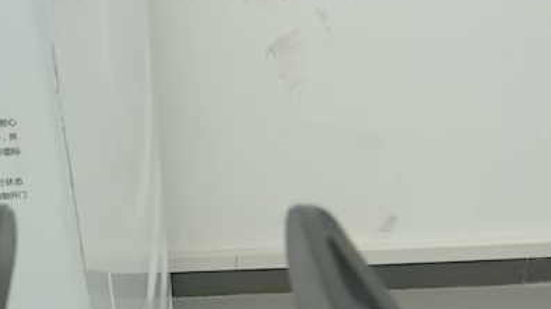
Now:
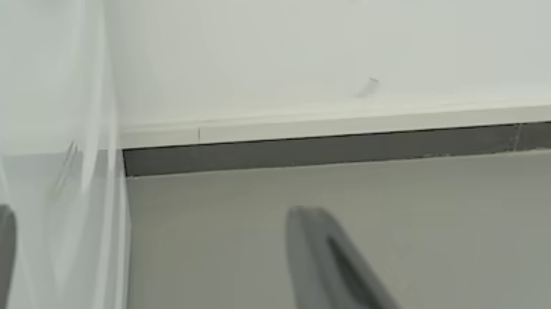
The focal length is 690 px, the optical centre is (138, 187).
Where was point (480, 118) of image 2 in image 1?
[488, 252]
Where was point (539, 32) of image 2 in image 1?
[536, 179]
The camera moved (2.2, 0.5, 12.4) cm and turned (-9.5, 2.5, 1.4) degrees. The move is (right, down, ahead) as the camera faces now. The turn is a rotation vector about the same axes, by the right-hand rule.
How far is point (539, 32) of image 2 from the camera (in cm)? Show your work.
Same point in image 1: (536, 179)
Lens distortion: small
Corrected for the turn = (536, 179) rotated by (9.5, -2.5, -1.4) degrees = (501, 55)
Parallax in x = 501 - 539 = -38 px
Pixels from centre = 501 - 138 = 363 px
Depth = (focal length · move right - pixels from centre · move ahead) / parallax = (690 · 2.2 - 363 · 12.4) / (-38) = (1518 - 4501.2) / (-38) = -2983.2 / (-38) = 78.5 cm
